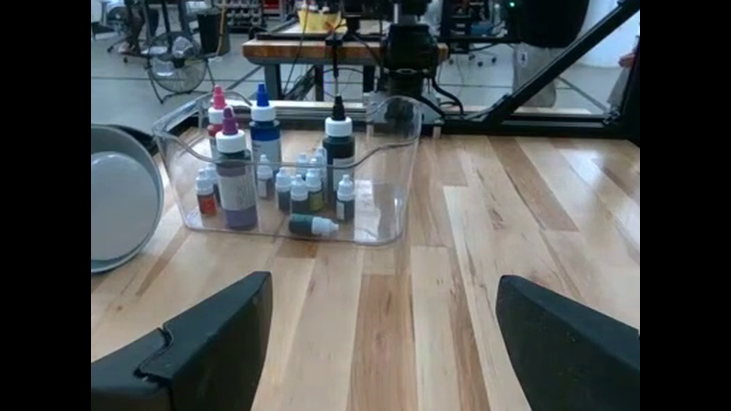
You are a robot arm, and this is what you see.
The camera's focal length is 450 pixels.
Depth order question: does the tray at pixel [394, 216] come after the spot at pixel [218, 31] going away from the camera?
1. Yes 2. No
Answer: 2
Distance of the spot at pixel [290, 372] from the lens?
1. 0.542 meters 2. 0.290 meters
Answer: 2
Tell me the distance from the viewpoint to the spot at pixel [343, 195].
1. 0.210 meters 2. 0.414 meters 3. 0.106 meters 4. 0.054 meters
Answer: 2
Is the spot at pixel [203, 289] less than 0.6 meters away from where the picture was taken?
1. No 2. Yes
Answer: 2
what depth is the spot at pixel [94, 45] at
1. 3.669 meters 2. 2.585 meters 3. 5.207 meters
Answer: 3
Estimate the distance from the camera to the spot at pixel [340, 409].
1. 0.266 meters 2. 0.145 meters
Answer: 1
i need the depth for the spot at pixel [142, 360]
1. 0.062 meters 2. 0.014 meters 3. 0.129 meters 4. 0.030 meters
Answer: 1
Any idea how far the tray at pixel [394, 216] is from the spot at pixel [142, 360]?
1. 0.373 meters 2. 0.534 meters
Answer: 1
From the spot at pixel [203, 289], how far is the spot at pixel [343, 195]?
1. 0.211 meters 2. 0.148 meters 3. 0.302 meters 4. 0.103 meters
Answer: 2
